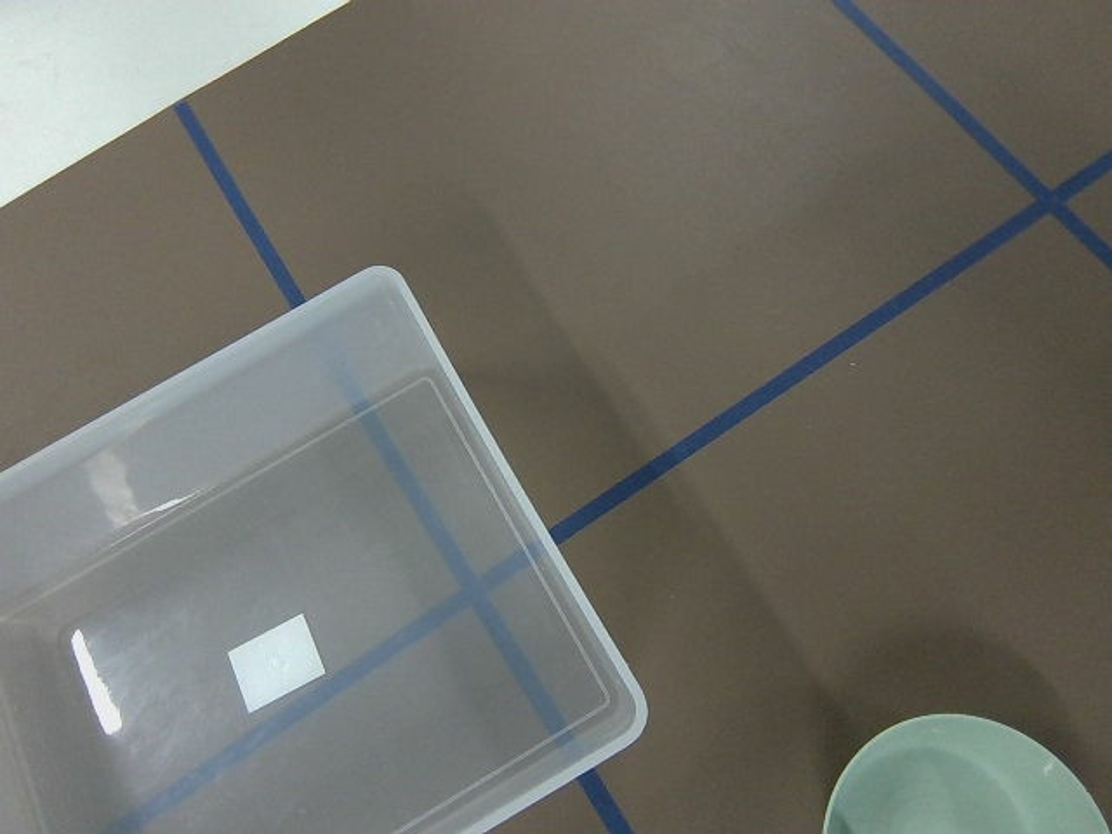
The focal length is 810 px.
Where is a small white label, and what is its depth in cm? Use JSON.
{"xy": [275, 661], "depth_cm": 43.2}
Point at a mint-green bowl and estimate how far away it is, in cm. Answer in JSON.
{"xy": [935, 774], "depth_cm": 38.5}
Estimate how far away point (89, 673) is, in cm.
44.1
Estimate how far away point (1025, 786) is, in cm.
37.3
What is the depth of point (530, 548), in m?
0.438
